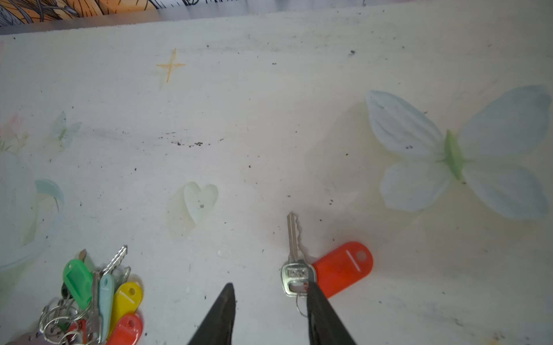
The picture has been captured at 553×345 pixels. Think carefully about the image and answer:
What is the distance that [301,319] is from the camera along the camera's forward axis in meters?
0.130

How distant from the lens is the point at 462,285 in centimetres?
11.7

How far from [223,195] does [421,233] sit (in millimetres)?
144

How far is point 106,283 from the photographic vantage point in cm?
16.4

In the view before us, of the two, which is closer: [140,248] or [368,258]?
[368,258]

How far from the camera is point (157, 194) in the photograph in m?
0.176

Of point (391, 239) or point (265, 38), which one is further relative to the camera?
point (265, 38)

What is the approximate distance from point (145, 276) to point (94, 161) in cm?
12.9

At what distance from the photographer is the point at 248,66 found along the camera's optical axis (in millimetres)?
184

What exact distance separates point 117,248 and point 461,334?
10.36 inches

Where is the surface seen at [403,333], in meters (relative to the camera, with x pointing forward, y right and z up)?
(0.118, 0.078, -0.093)

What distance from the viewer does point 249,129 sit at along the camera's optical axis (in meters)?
0.170

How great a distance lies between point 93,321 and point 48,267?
8.5 cm

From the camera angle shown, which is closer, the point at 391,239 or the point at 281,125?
the point at 391,239

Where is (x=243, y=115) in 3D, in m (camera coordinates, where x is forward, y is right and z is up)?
(0.174, -0.030, 0.047)

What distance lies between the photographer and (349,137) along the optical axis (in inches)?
5.91

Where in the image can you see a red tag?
(344,269)

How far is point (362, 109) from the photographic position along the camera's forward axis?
0.501 ft
